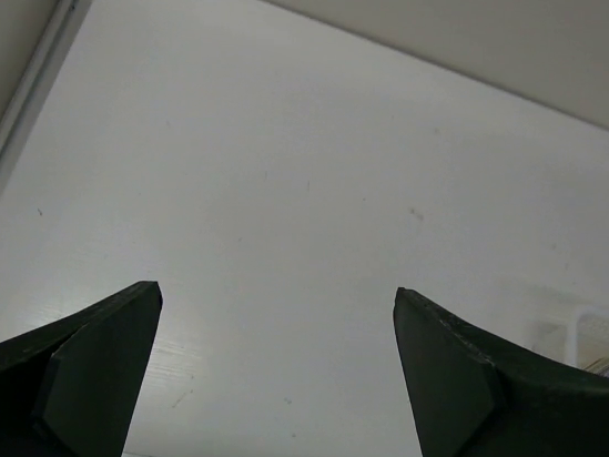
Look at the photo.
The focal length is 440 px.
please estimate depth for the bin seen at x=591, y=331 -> 0.614m
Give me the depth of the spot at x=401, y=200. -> 0.677m
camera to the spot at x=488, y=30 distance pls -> 0.732m
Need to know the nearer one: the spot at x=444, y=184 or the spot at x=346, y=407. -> The spot at x=346, y=407
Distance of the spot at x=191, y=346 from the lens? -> 0.510m
